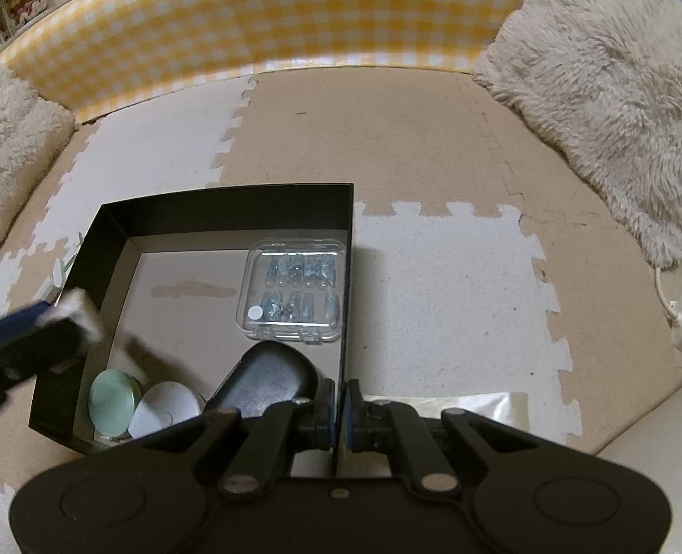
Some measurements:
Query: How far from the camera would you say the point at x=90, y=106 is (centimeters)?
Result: Roughly 43.2 cm.
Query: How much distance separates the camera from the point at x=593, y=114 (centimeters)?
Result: Looks like 23.7 cm.
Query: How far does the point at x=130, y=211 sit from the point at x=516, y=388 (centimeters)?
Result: Roughly 30.7 cm in a straight line.
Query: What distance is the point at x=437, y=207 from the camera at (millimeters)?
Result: Its depth is about 274 mm.
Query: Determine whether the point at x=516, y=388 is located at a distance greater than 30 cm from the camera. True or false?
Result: False.
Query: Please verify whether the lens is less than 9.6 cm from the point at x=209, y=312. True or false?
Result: False.
